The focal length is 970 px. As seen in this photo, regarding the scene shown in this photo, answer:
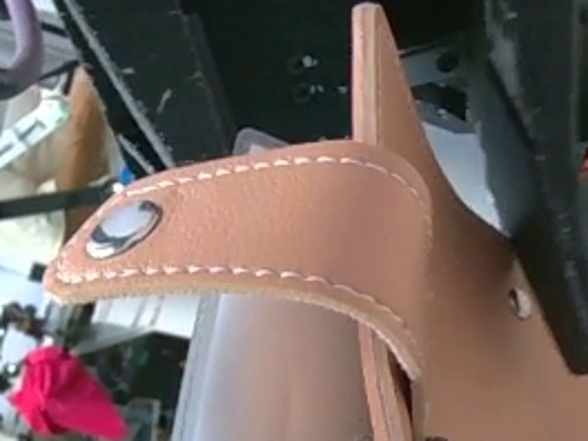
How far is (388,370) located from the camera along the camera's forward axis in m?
0.116

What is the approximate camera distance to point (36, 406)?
289.9 cm

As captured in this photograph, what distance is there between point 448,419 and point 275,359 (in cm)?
3.1

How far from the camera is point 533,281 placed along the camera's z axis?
17.6 cm

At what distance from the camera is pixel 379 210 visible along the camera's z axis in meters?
0.122

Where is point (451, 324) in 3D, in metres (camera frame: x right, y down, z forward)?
(0.025, 0.016, 0.149)

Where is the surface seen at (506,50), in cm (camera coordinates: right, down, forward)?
(3.7, -2.9, 16.6)

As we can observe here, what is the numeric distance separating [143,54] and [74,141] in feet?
4.463

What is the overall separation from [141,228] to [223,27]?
71mm

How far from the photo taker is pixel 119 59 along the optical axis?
16.9 centimetres

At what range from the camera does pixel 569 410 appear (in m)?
0.178

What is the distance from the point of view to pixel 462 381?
0.478 feet

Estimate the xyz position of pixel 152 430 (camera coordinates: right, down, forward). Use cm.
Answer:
(-54.4, 83.4, 384.8)

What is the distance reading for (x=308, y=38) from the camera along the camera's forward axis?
18.2cm

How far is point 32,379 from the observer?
2.925 m

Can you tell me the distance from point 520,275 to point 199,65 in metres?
0.069
